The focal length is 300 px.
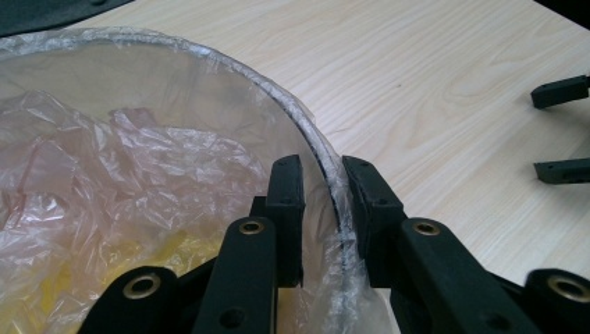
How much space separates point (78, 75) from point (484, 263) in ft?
0.903

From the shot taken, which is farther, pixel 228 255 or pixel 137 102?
pixel 137 102

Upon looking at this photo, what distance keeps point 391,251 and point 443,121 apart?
25.5cm

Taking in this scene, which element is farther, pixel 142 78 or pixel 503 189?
pixel 503 189

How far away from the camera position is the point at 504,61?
333 millimetres

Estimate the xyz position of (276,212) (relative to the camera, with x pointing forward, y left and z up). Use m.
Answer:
(0.076, 0.004, -0.012)

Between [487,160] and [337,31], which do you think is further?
[337,31]

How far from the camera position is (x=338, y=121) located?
288 millimetres

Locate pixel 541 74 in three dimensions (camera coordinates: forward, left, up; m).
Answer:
(0.325, -0.270, 0.100)

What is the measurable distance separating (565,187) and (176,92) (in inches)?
12.57

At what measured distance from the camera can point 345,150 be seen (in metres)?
0.273

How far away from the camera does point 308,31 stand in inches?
13.76

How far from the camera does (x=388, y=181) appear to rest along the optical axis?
25.9cm

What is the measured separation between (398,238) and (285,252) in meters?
0.028

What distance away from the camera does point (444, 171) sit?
264 mm

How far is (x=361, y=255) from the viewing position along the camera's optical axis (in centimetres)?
7.9

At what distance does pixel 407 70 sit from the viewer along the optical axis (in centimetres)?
32.3
